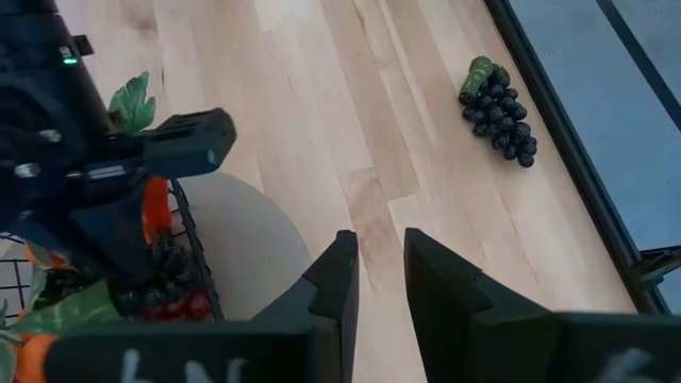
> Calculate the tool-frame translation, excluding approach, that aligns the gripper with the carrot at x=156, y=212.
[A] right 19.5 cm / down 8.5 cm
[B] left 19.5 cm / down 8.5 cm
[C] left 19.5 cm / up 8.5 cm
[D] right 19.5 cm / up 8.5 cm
B
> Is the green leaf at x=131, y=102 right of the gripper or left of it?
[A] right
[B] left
B
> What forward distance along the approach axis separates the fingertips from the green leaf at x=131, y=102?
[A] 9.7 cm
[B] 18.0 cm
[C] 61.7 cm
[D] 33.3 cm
B
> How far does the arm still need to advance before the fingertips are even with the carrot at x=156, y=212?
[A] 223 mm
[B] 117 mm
A
